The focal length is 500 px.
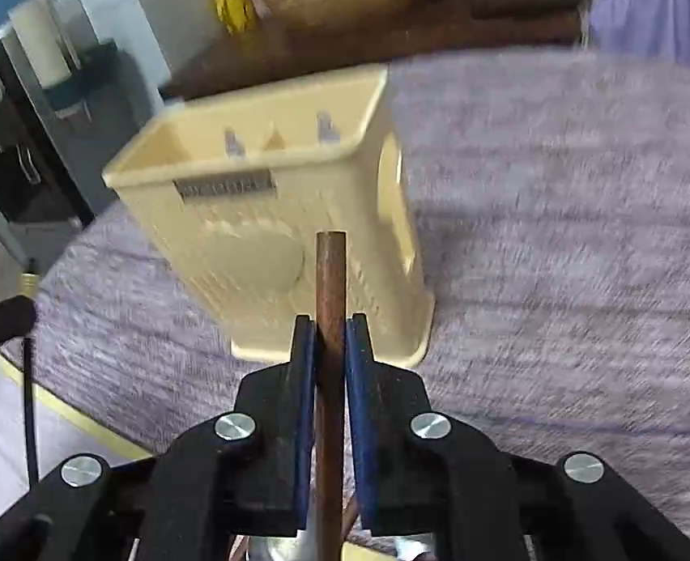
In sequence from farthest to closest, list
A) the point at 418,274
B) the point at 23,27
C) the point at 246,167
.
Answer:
the point at 23,27
the point at 418,274
the point at 246,167

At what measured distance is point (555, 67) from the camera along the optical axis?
0.48 m

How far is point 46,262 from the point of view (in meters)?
1.09

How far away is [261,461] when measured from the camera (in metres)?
0.08

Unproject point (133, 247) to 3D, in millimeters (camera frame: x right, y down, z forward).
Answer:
(-216, -29, 476)

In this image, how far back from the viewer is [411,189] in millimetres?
408

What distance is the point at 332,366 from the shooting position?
11.8 cm

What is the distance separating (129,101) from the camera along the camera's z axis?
1.02 meters

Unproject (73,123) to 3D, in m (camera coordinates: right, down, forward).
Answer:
(-0.543, -0.297, 0.849)

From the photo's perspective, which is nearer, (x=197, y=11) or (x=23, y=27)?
(x=23, y=27)

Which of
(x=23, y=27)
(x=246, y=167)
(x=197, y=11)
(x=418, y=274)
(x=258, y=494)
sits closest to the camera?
(x=258, y=494)

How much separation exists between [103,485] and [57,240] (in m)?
1.13

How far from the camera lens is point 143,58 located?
0.93 metres

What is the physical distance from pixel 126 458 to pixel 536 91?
0.49 m

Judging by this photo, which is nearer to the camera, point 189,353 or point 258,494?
point 258,494

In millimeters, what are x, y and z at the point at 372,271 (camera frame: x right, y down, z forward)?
(13, -4, 234)

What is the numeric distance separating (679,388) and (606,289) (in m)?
0.08

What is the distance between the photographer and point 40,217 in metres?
0.99

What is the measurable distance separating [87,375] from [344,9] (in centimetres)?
68.1

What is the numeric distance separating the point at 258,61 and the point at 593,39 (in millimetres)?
567

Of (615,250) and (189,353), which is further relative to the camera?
(189,353)

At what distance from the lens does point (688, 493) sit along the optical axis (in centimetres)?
18.0

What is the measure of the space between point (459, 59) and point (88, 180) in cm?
78.8
